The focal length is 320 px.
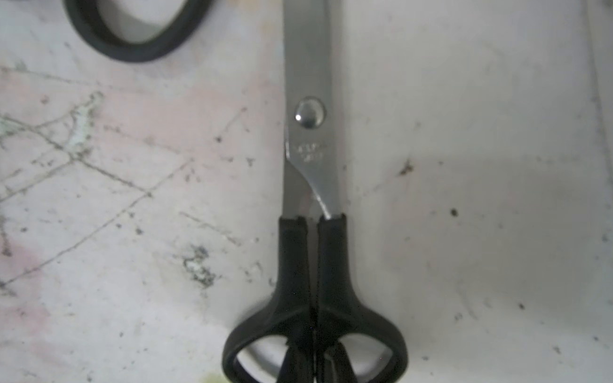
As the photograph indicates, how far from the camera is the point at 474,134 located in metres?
0.072

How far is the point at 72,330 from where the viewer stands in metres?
0.105

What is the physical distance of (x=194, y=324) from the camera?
10.0cm

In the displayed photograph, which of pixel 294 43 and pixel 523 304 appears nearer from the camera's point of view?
pixel 294 43

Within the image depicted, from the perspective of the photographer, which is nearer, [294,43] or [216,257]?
[294,43]

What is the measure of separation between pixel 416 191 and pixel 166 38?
6.6 centimetres

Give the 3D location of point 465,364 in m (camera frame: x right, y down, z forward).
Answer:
(0.049, 0.049, 0.097)

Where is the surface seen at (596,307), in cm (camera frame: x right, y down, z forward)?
(8.0, 3.0, 8.6)

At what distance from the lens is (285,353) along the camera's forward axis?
10.0 centimetres

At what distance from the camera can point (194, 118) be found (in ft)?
0.250

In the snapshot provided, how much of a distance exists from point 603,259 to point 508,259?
2.4 cm

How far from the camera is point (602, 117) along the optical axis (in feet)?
0.225

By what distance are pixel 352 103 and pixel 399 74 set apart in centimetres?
1.2

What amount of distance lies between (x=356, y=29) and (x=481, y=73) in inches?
1.13

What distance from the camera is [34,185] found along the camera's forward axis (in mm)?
87

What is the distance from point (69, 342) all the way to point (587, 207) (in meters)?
0.156

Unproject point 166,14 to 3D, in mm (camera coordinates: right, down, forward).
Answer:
(-31, -36, 68)

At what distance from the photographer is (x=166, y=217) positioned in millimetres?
87

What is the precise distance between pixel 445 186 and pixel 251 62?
5.4cm

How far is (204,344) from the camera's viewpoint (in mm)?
103
